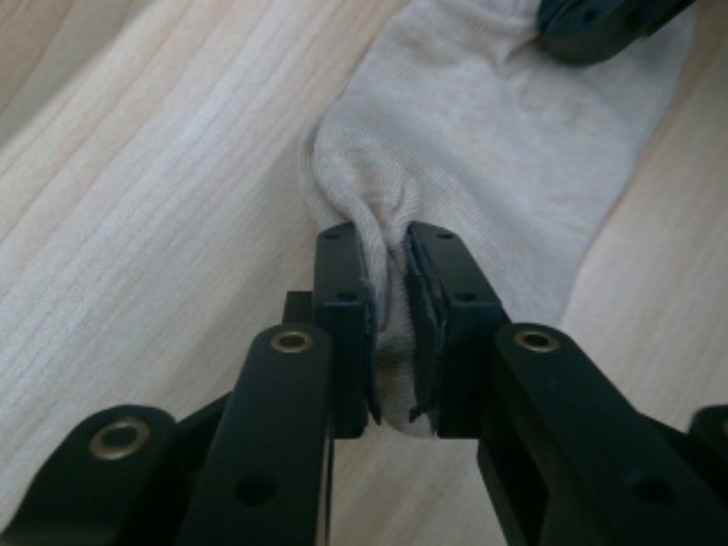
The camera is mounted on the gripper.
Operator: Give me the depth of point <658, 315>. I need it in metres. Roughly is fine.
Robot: 0.15 metres.
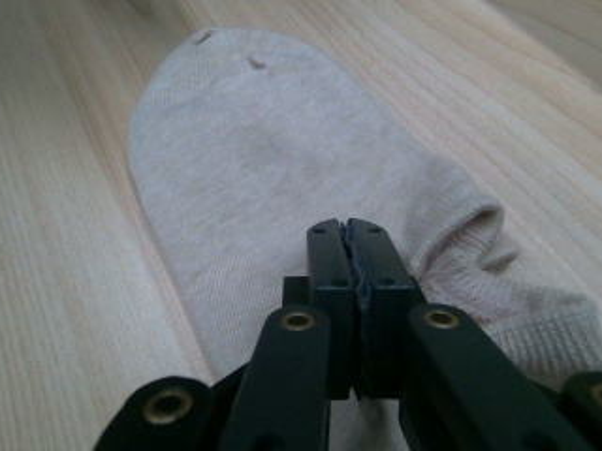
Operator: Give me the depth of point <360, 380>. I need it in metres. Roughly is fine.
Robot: 0.07 metres.
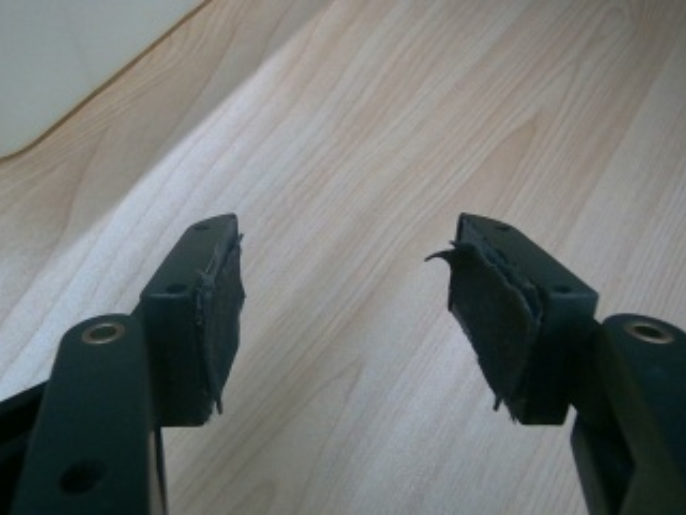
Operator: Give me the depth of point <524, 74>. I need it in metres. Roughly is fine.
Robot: 0.23 metres.
